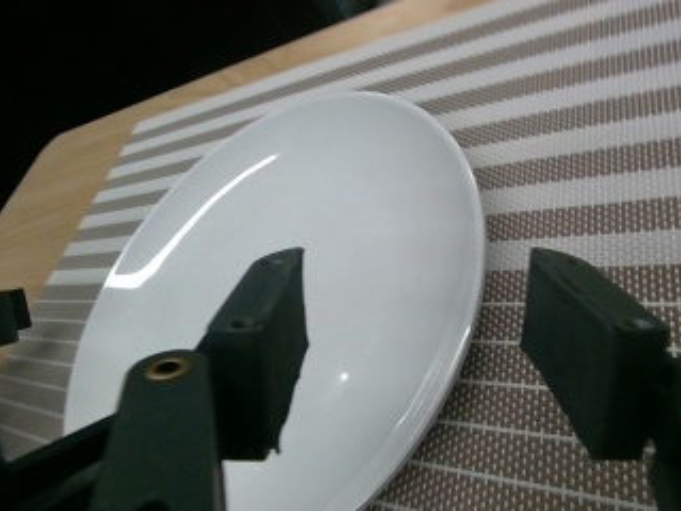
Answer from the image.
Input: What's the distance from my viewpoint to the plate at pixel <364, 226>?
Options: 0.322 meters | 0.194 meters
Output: 0.194 meters
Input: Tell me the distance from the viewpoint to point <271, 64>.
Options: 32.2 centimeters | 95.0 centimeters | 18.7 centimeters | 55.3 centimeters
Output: 32.2 centimeters
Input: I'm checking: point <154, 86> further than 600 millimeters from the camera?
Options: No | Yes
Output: Yes
